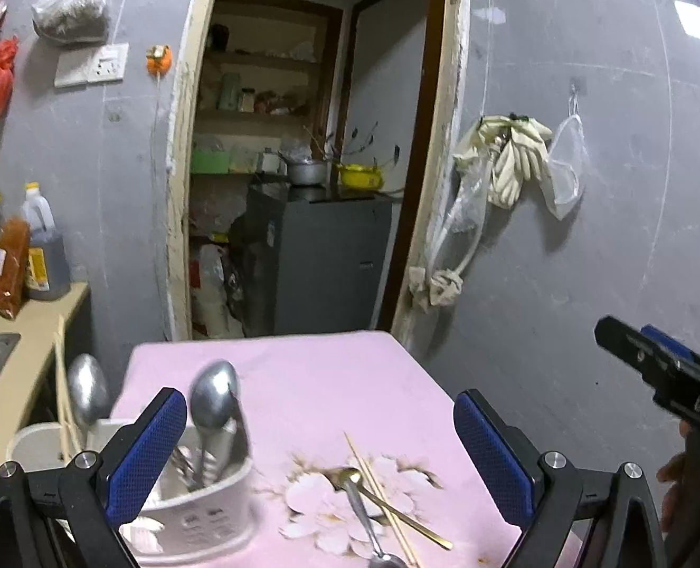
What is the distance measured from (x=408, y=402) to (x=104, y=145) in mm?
766

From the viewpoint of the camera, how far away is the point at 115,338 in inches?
26.18

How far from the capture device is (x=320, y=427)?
379 millimetres

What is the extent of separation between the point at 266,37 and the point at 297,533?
2.295 meters

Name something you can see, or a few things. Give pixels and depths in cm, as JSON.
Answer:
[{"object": "pink table", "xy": [305, 385], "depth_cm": 44.6}, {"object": "gold spoon", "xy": [381, 498], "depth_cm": 29.3}, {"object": "large spoon", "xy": [213, 401], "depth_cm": 20.5}, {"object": "silver spoon", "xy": [371, 527], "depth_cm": 25.5}]

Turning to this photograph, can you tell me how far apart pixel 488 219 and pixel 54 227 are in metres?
1.112

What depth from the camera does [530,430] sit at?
75.8cm

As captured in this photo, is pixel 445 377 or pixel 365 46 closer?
pixel 445 377

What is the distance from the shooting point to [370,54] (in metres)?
1.439

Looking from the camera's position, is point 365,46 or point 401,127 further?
point 365,46

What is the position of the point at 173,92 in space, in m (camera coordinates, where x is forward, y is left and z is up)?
(0.531, 0.364, 0.418)

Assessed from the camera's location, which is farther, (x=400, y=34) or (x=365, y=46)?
(x=365, y=46)

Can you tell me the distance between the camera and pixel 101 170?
0.515 metres

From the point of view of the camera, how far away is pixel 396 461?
348 millimetres

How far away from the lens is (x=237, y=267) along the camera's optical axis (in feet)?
5.726

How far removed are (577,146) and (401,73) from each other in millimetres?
965

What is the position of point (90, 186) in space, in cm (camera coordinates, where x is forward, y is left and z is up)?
(51.3, 55.3, 22.2)

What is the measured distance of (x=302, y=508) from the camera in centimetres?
26.8
